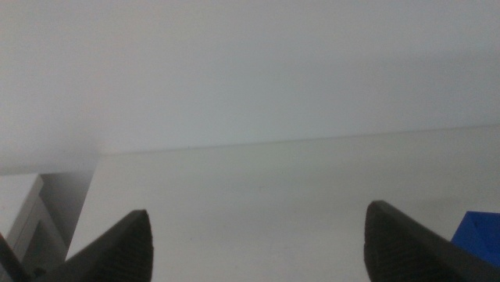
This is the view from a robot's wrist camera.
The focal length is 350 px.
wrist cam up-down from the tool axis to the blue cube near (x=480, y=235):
6.4 inches down
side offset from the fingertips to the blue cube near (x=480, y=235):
9.5 inches right
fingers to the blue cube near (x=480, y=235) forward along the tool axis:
8.3 inches
